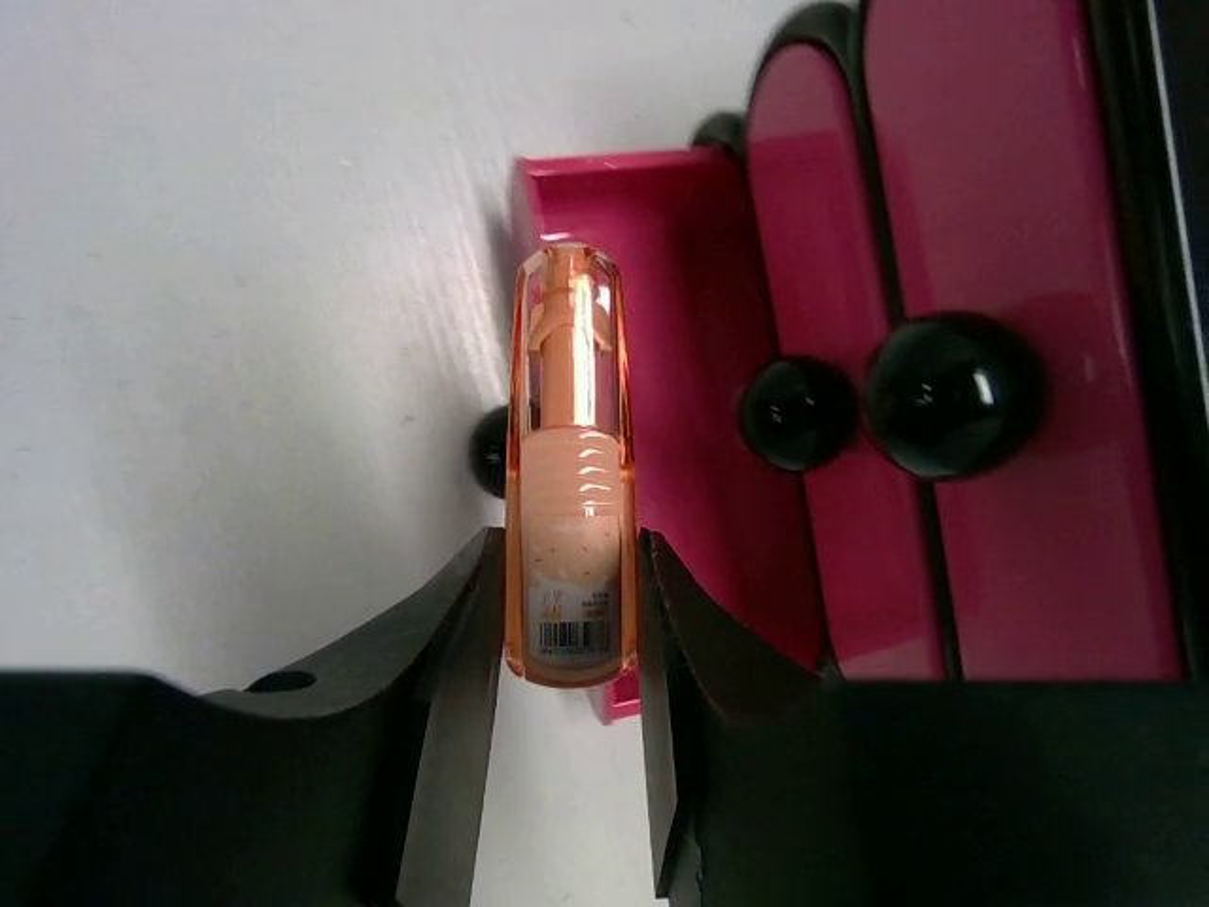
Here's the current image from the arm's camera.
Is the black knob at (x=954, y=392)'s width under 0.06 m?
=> yes
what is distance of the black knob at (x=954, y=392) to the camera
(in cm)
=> approx. 12.4 cm
